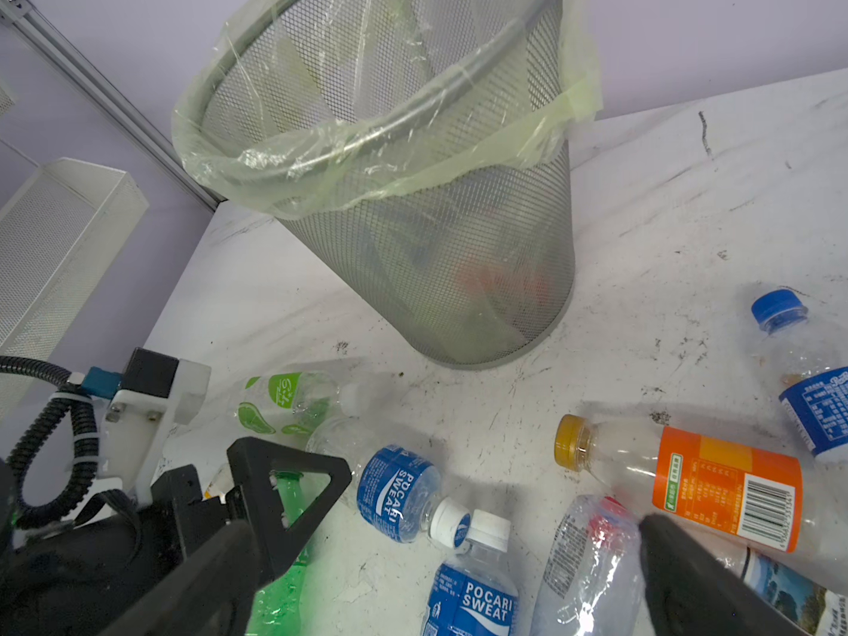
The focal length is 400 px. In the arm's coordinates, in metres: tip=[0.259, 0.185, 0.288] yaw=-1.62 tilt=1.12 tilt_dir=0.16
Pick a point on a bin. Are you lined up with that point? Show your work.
Bin: at (403, 220)
Where the gripper would land if lowered straight down: (569, 580)
Error right in the image ≈ -0.039 m
Error up in the image ≈ 0.156 m
Image right, in the arm's axes = (cos(yaw), sin(yaw)) = (cos(-1.62), sin(-1.62)) = (-0.049, -0.999)
Image up, in the arm's axes = (-sin(yaw), cos(yaw)) = (0.999, -0.049)
Move = error right × image right + error up × image up = -0.039 × (-0.049, -0.999) + 0.156 × (0.999, -0.049) = (0.158, 0.031) m
New position = tip + move = (0.259, 0.185) + (0.158, 0.031) = (0.417, 0.216) m
Distance to move = √(0.158² + 0.031²) = 0.161 m
Lined up (within 0.02 m)? 0.161 ≥ 0.02, so no
